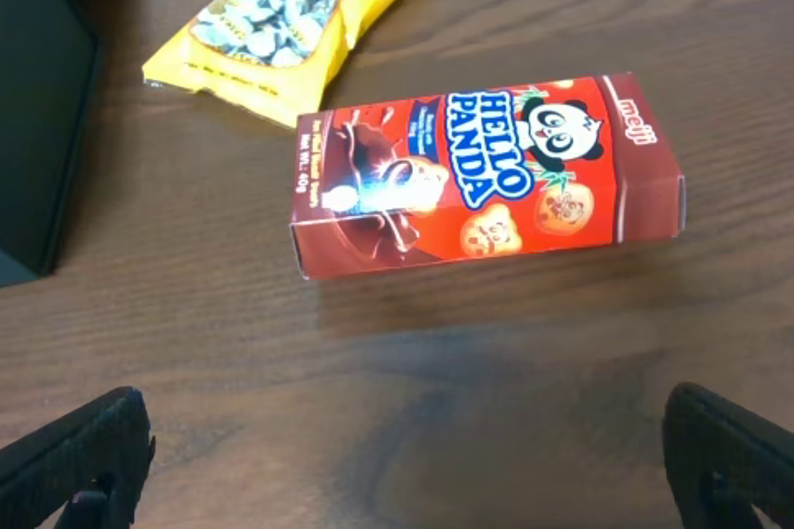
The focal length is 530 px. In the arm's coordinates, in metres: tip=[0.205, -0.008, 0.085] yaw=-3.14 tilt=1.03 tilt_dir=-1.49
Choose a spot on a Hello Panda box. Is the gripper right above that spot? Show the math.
Hello Panda box: pixel (518, 169)
Spot straight below the gripper: (435, 502)
Offset right in the picture ≈ 0.036 m
Offset up in the picture ≈ 0.103 m
Picture right, in the arm's axes = (cos(yaw), sin(yaw)) = (cos(-3.14), sin(-3.14)) = (-1.000, -0.002)
Picture up, in the arm's axes = (-sin(yaw), cos(yaw)) = (0.002, -1.000)
Move = offset right * picture right + offset up * picture up = 0.036 * (-1.000, -0.002) + 0.103 * (0.002, -1.000) = (-0.036, -0.103) m
Target = tip + move = (0.205, -0.008) + (-0.036, -0.103) = (0.169, -0.111) m
Length of the move = sqrt((-0.036)^2 + (-0.103)^2) = 0.109 m
Lined up (within 0.02 m)? 0.109 >= 0.02, so no
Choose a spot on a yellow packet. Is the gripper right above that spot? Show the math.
Yellow packet: pixel (259, 51)
Spot straight below the gripper: (435, 502)
Offset right in the picture ≈ -0.085 m
Offset up in the picture ≈ 0.211 m
Picture right, in the arm's axes = (cos(yaw), sin(yaw)) = (cos(-3.14), sin(-3.14)) = (-1.000, -0.002)
Picture up, in the arm's axes = (-sin(yaw), cos(yaw)) = (0.002, -1.000)
Move = offset right * picture right + offset up * picture up = -0.085 * (-1.000, -0.002) + 0.211 * (0.002, -1.000) = (0.085, -0.211) m
Target = tip + move = (0.205, -0.008) + (0.085, -0.211) = (0.290, -0.219) m
Length of the move = sqrt(0.085^2 + (-0.211)^2) = 0.227 m
Lined up (within 0.02 m)? 0.227 >= 0.02, so no
